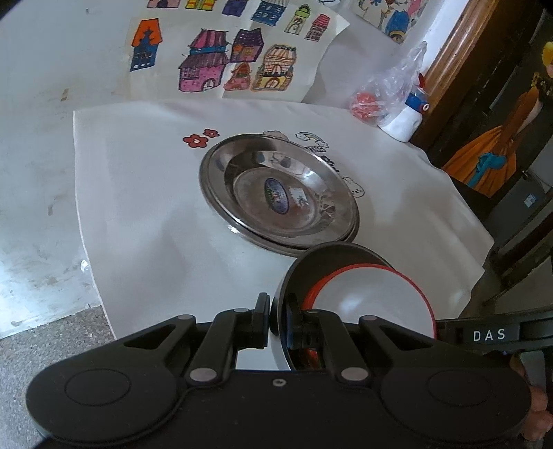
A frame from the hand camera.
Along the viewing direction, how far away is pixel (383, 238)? 12.0 inches
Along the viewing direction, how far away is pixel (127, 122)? 10.6 inches
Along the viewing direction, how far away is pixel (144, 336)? 2.9 inches
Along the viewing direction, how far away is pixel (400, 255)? 11.7 inches
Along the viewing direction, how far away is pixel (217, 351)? 2.8 inches
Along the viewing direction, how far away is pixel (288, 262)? 9.0 inches
